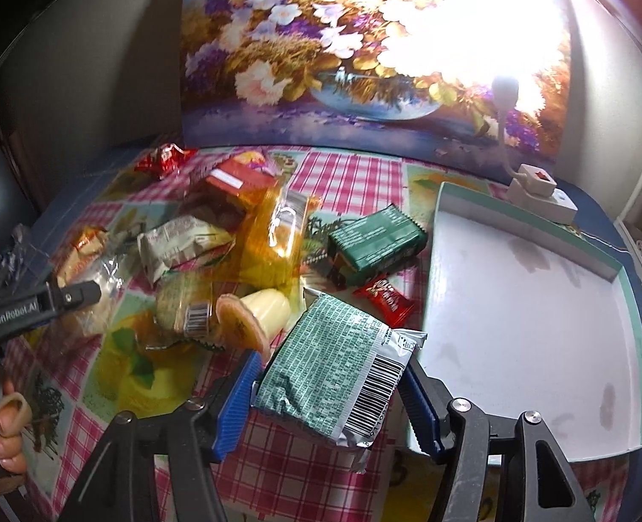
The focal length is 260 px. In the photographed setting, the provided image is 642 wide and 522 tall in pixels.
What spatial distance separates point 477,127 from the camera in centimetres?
26.8

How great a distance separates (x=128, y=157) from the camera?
424 mm

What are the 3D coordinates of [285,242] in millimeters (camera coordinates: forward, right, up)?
(171, -23, 13)

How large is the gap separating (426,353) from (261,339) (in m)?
0.106

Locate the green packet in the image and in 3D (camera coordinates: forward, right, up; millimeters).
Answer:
(337, 367), at (95, 7, -41)

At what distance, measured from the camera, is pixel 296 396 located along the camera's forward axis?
0.088 m

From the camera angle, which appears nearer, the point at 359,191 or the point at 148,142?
the point at 359,191

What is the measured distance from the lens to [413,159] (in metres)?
0.322

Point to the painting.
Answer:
(363,69)

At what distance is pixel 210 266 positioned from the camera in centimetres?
18.3

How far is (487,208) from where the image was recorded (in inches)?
8.84

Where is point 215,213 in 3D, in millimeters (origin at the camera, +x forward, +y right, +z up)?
(256, -110, 52)

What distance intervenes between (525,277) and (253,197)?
0.266m

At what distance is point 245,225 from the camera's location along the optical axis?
0.592 ft

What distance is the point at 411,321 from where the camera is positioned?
0.172m

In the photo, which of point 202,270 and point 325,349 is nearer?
point 325,349

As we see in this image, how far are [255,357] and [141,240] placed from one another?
0.199 m

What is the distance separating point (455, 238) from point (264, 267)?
17.2cm

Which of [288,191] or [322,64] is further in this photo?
[322,64]
